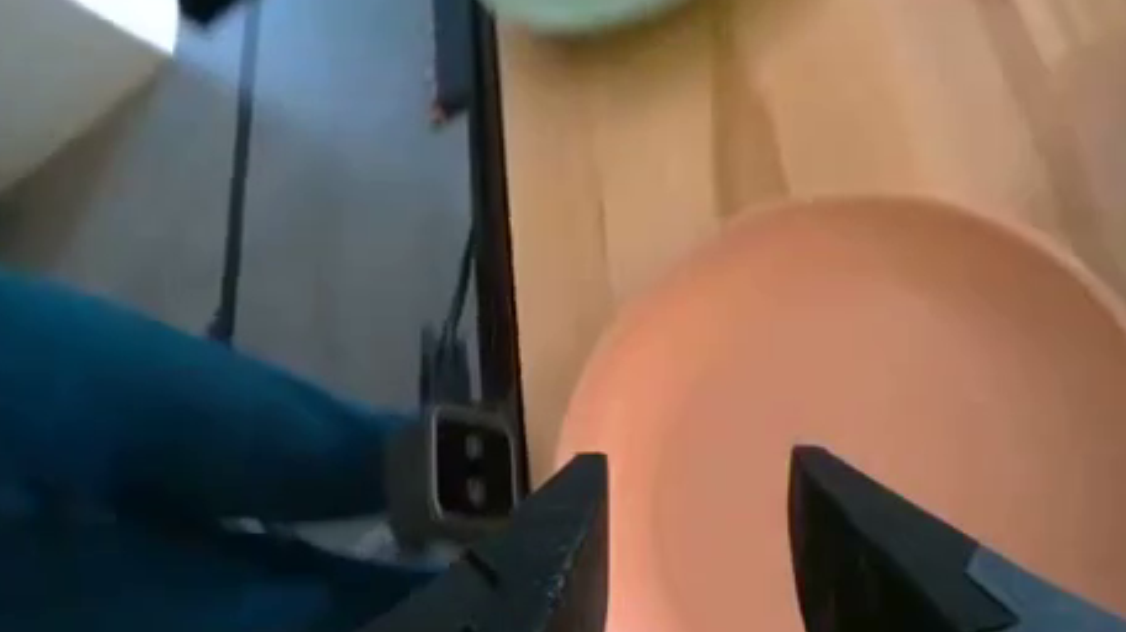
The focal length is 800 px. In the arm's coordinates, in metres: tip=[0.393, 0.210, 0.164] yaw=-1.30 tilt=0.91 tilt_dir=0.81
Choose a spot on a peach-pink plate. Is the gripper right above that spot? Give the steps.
Peach-pink plate: at (880, 329)
Where the gripper would land: (971, 584)
Offset right in the picture ≈ -0.016 m
Offset up in the picture ≈ 0.085 m
Picture right, in the arm's axes = (cos(yaw), sin(yaw)) = (cos(-1.30), sin(-1.30)) = (0.267, -0.964)
Picture up, in the arm's axes = (-sin(yaw), cos(yaw)) = (0.964, 0.267)
Move = offset right · picture right + offset up · picture up = -0.016 · (0.267, -0.964) + 0.085 · (0.964, 0.267) = (0.078, 0.038) m
Target = tip + move = (0.393, 0.210) + (0.078, 0.038) = (0.471, 0.248) m
Length of the move = √(0.078² + 0.038²) = 0.087 m
Lined up (within 0.02 m)? 0.087 ≥ 0.02, so no
